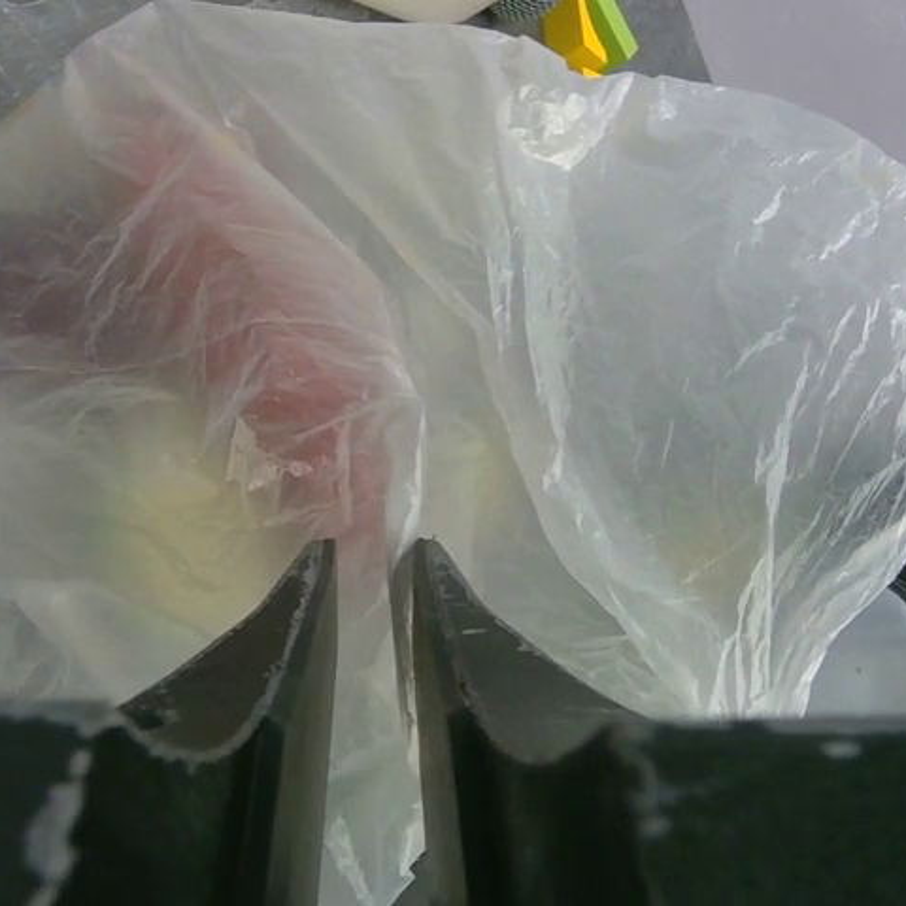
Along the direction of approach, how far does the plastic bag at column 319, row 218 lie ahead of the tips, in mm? Roughly 73 mm ahead of the tips.
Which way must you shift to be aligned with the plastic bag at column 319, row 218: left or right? It's left for the plastic bag at column 319, row 218.
